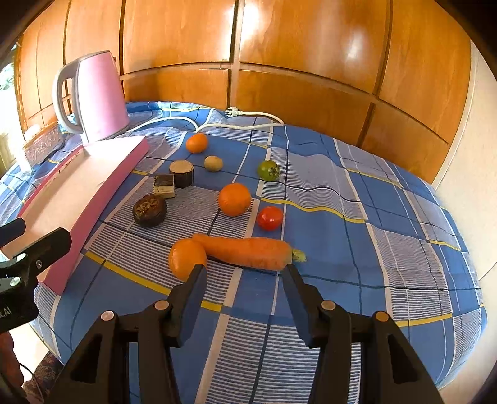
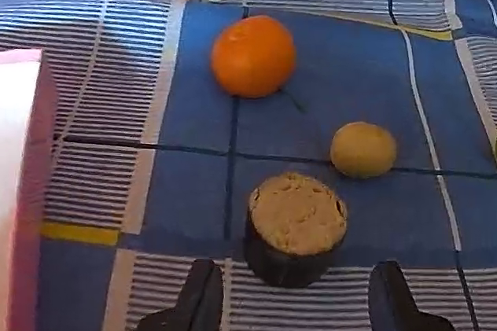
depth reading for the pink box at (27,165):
0.15 m
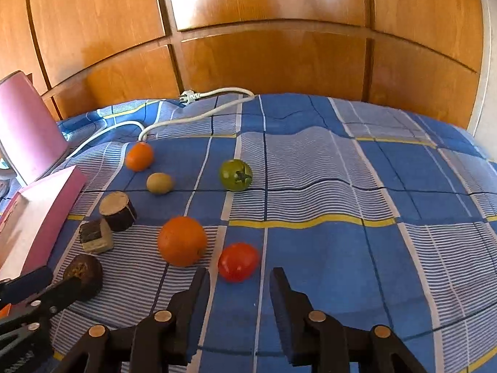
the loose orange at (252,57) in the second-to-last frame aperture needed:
0.04 m
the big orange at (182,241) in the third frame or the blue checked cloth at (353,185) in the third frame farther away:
the blue checked cloth
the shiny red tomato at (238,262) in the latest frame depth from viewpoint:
0.15 m
